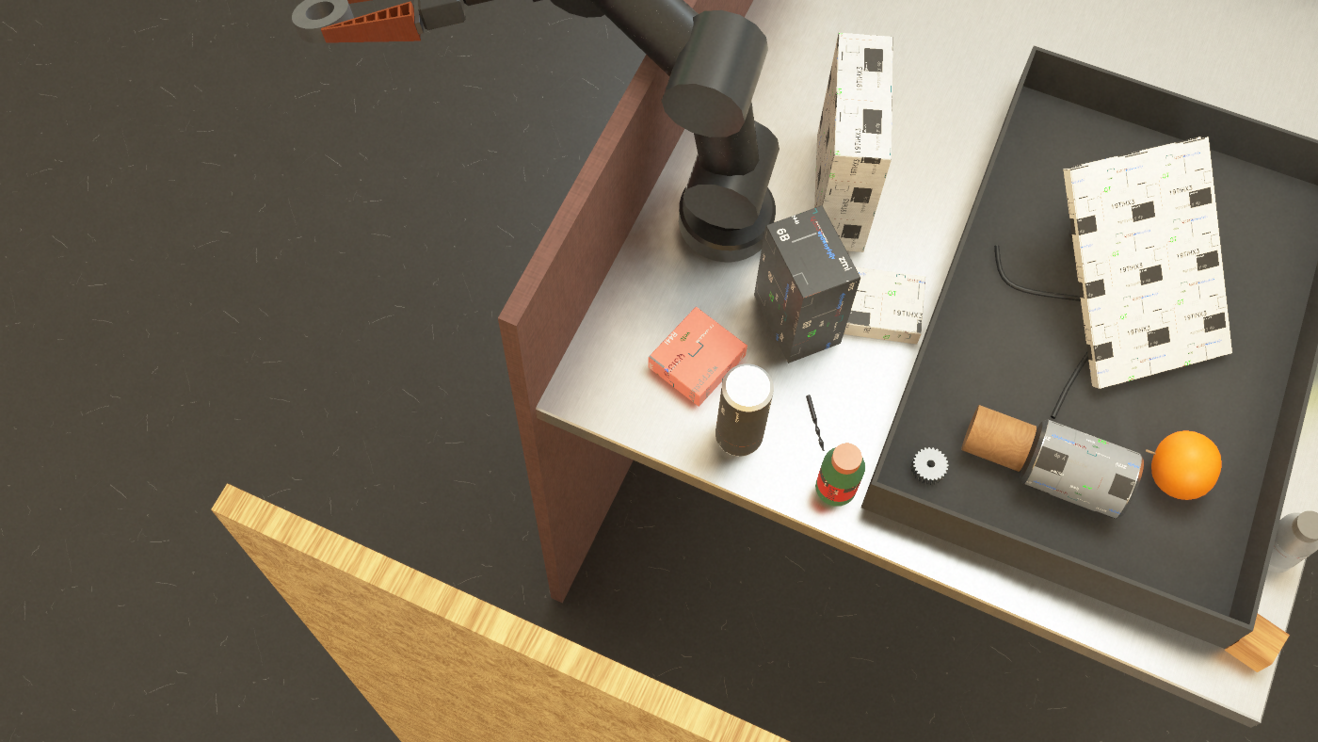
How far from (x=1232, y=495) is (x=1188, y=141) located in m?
0.387

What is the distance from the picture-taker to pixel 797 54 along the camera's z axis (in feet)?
5.894

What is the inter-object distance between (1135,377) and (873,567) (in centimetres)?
81.8

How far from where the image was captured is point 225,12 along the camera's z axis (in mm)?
2762

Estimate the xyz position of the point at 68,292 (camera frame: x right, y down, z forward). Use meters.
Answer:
(-1.029, -0.137, 2.509)

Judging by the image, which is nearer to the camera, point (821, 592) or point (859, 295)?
point (859, 295)

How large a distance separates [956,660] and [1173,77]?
965mm

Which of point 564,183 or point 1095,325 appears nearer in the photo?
point 1095,325

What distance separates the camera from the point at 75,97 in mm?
2677

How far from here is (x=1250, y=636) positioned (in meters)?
1.462

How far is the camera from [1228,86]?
1.787 meters

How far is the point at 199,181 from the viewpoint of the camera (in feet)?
8.552

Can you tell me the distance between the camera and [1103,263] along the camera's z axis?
156.1cm

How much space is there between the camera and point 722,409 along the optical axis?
1489mm

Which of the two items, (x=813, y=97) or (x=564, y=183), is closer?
(x=813, y=97)

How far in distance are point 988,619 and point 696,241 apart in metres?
0.972

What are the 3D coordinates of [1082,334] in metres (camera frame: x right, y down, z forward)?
(0.481, -0.041, 1.639)
